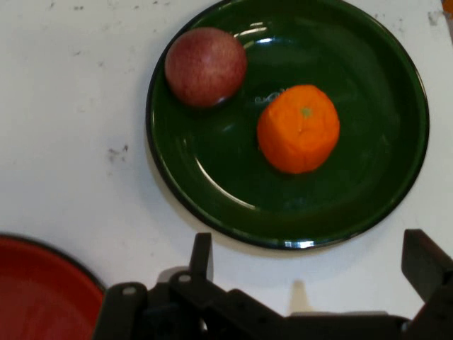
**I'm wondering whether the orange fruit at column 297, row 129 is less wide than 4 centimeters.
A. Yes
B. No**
B

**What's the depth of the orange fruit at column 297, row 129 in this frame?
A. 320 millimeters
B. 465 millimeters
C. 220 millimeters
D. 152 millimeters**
A

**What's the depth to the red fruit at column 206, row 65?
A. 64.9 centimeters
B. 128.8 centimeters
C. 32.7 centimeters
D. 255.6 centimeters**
C

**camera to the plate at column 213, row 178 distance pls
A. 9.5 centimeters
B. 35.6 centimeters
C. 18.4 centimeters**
B

